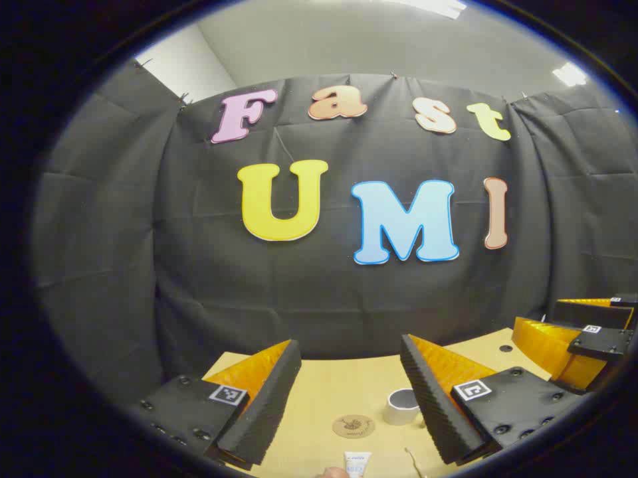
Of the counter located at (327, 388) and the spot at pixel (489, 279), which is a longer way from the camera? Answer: spot at pixel (489, 279)
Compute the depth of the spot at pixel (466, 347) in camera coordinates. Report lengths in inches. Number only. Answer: 22.6
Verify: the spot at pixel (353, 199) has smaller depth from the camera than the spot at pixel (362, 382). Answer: no
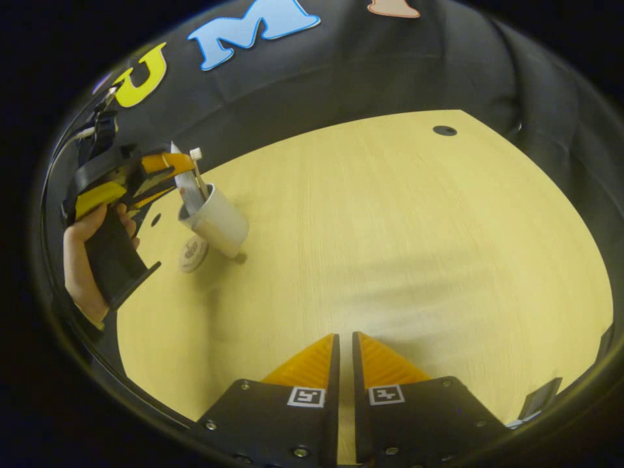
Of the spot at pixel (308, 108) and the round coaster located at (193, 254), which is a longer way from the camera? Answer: spot at pixel (308, 108)
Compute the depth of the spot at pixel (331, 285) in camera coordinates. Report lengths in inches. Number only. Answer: 9.3
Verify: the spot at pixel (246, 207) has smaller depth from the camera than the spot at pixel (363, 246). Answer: no
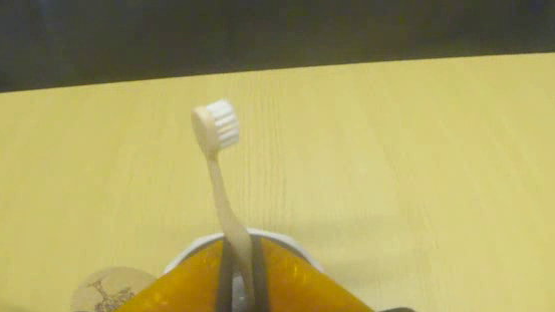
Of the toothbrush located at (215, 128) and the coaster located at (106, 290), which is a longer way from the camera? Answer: coaster
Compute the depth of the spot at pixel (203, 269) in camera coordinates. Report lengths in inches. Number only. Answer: 4.9
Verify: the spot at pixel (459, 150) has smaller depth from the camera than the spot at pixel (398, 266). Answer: no
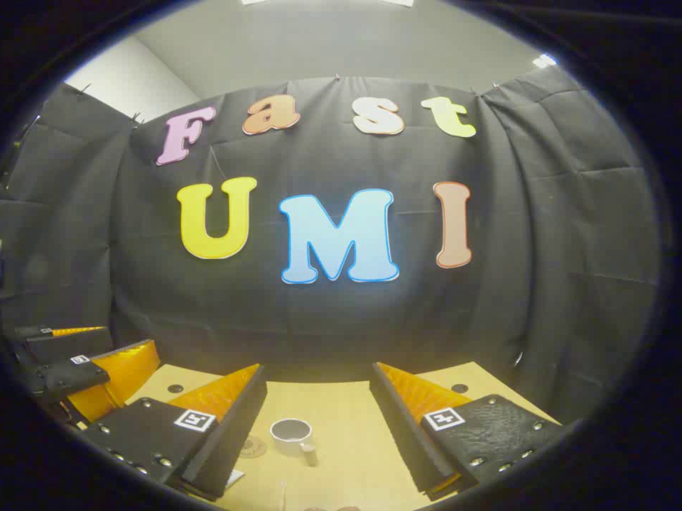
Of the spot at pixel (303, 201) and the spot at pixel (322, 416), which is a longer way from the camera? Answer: spot at pixel (303, 201)
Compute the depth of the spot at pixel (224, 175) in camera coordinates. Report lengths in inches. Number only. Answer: 27.3
